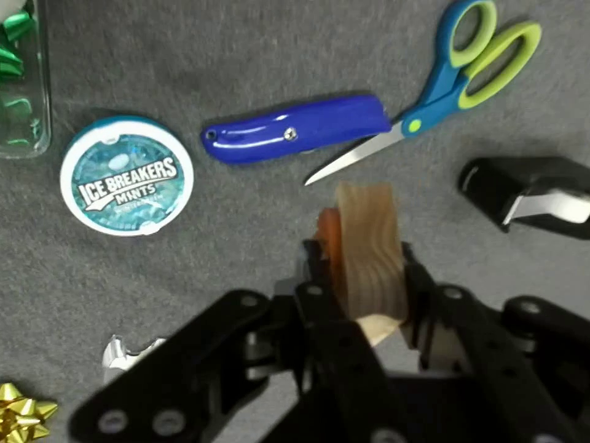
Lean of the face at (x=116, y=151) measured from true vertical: 89 deg
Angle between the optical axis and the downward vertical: 40 deg
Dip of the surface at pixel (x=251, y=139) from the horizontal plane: 19 deg
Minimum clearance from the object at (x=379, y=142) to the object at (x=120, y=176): 92 mm
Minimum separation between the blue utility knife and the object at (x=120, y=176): 13 mm
